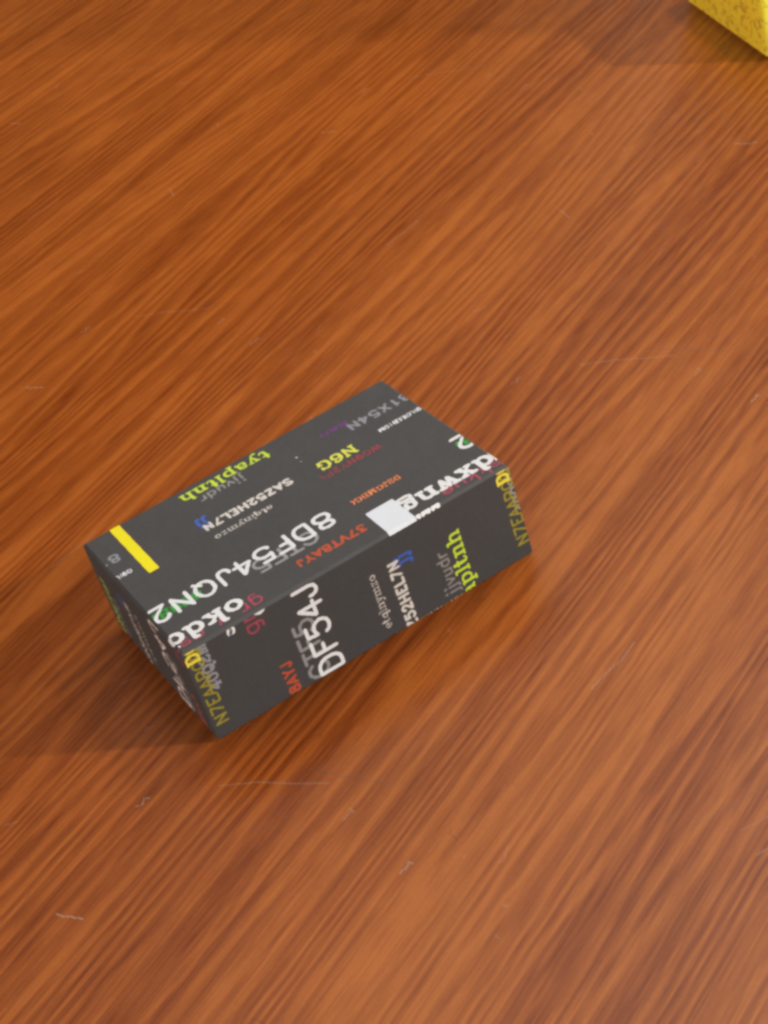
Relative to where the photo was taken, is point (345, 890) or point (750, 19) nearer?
point (345, 890)

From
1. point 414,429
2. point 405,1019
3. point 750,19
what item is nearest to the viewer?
point 405,1019

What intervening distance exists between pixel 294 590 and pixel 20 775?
94mm

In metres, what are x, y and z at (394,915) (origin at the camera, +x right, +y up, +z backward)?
(0.002, -0.093, -0.434)

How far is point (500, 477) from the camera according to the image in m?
0.513

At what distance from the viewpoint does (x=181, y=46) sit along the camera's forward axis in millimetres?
952

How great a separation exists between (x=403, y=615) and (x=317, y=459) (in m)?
0.056

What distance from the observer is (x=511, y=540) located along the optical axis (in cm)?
52.4

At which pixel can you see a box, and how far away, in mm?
(308,553), 505 mm

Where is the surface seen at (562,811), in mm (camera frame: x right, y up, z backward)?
(42, -71, -446)

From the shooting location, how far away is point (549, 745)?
46.5 centimetres

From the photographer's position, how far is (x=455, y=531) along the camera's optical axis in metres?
0.513

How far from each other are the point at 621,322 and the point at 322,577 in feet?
0.569

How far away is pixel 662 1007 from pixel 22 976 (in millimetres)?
157

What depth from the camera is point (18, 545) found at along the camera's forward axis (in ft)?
1.998

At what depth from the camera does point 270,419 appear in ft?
2.066

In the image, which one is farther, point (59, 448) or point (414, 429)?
point (59, 448)

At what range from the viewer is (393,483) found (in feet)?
1.708
